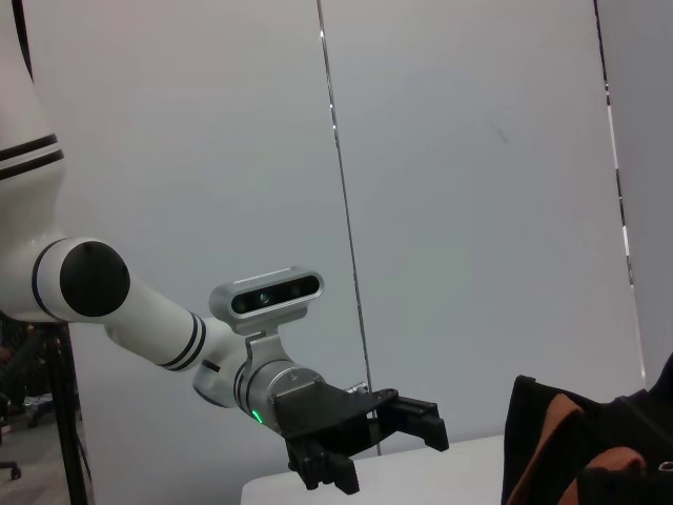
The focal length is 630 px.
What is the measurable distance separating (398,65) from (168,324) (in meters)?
0.507

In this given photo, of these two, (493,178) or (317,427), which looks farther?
(493,178)

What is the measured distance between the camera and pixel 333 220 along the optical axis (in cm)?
88.5

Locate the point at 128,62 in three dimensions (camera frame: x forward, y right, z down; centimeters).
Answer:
(84.6, -28.3, -25.2)

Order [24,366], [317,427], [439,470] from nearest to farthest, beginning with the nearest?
1. [317,427]
2. [439,470]
3. [24,366]

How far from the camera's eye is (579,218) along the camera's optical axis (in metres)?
0.925

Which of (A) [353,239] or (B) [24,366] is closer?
(A) [353,239]

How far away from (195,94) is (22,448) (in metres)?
3.001

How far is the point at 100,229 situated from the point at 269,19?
36.1 centimetres

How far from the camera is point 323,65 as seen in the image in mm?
874

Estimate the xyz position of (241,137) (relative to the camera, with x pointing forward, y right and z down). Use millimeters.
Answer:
(867, -139, -159)

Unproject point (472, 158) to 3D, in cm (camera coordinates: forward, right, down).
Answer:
(90.3, 18.3, -13.5)

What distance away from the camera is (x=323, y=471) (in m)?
0.446

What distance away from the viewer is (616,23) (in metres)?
0.882

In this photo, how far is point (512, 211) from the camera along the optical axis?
2.997ft

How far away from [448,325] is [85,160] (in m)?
0.542

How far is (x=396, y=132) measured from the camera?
88.9 centimetres

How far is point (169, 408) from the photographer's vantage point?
2.857ft

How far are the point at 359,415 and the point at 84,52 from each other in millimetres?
633

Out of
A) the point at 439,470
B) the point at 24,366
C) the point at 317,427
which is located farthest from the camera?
the point at 24,366

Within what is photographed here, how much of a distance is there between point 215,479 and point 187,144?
1.500 feet

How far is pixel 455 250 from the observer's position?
90.7 centimetres

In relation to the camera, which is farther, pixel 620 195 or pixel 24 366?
pixel 24 366
